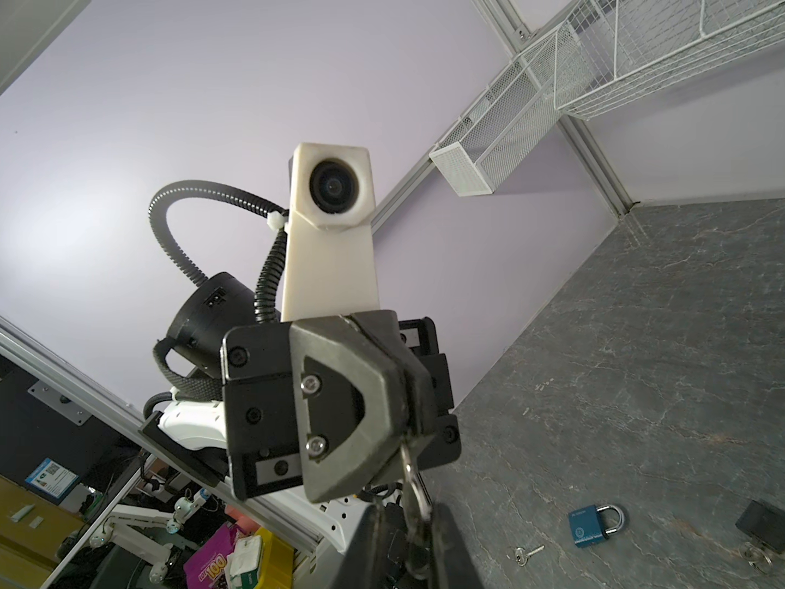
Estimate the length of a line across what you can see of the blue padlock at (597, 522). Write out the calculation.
Actual span ~ 6.3 cm
Edge pixels: (571, 531), (624, 514)
Span in the image = sqrt((624 - 571)**2 + (531 - 514)**2) = 56 px
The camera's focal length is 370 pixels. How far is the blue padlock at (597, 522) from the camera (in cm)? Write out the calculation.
Distance from the camera = focal length * actual span / span in the image = 370 * 6.3 / 56 = 41.6 cm
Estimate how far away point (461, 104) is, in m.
0.744
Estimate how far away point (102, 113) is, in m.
0.617
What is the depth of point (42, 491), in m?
0.721
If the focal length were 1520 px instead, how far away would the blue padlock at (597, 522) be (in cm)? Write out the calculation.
Distance from the camera = focal length * actual span / span in the image = 1520 * 6.3 / 56 = 171.0 cm
